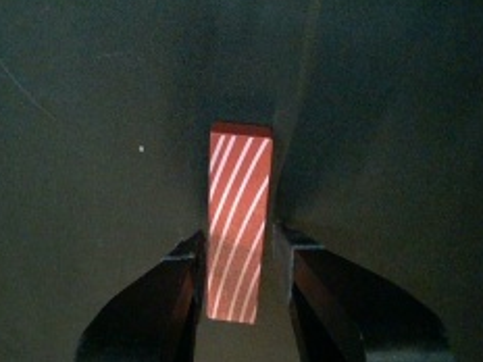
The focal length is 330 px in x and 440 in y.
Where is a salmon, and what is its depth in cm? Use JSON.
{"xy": [242, 190], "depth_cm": 12.6}
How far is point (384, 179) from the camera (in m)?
0.129
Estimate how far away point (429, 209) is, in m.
0.131
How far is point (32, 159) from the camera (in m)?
0.150
